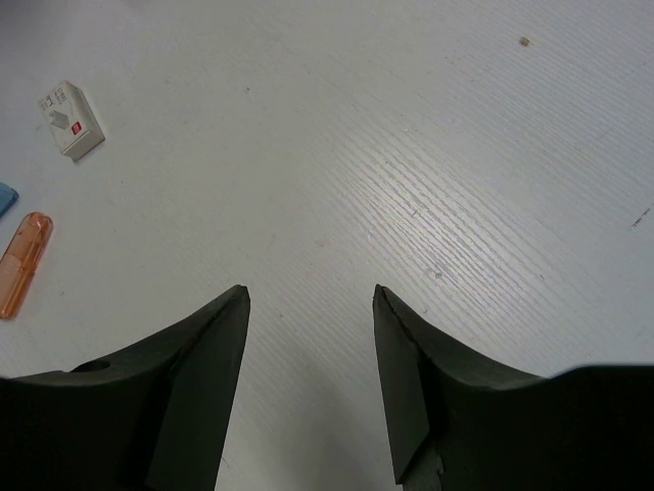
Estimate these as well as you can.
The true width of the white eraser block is 3.3 cm.
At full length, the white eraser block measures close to 5.7 cm.
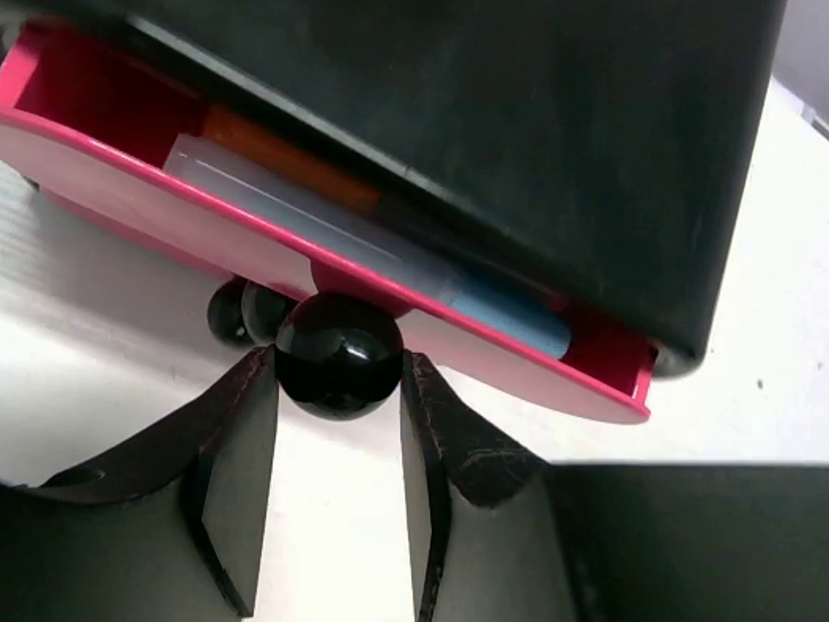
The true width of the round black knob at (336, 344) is 2.9 cm.
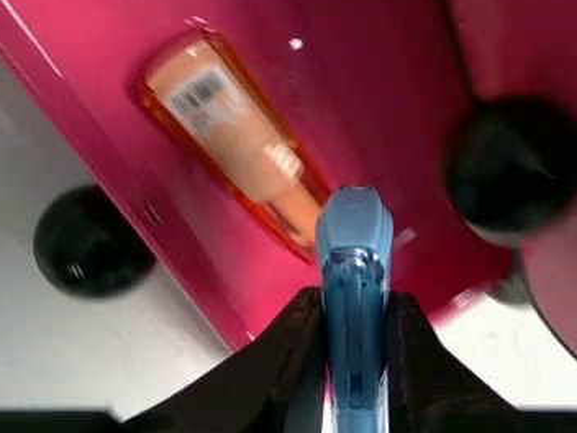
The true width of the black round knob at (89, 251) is 2.4 cm.
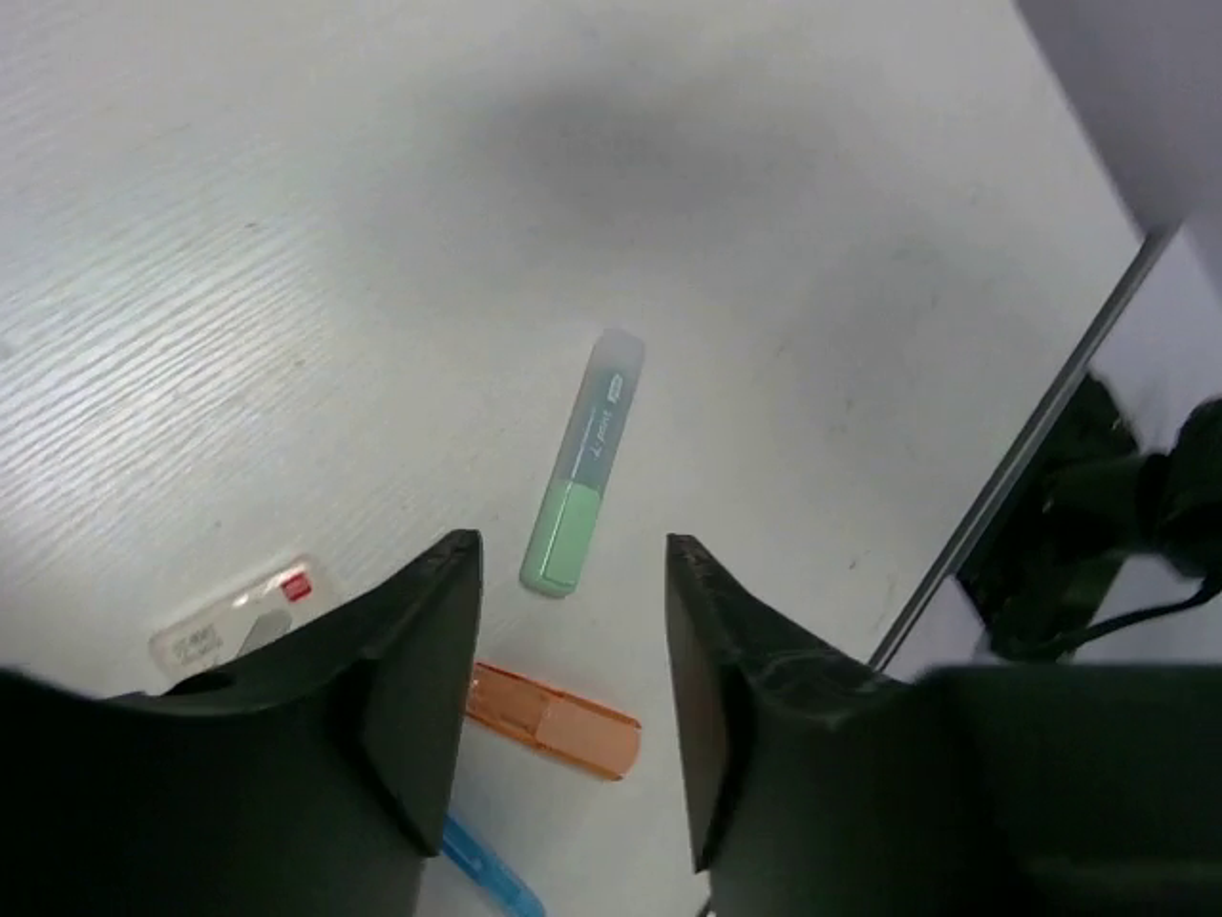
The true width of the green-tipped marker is 2.3 cm.
